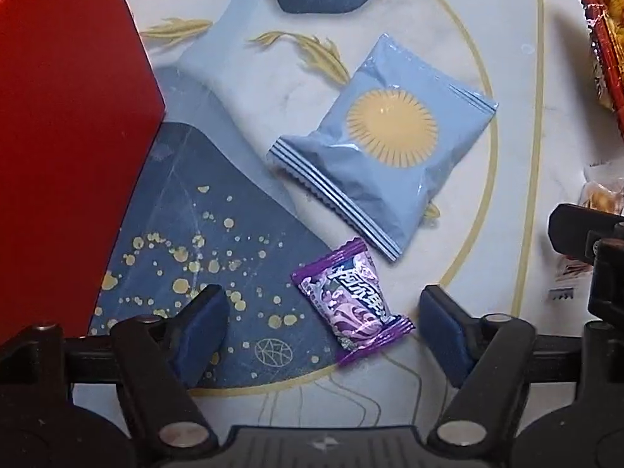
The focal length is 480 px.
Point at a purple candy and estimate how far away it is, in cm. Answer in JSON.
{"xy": [352, 299], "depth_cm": 15.9}
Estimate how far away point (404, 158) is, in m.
0.17
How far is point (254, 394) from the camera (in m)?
0.15
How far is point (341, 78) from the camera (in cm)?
20.5
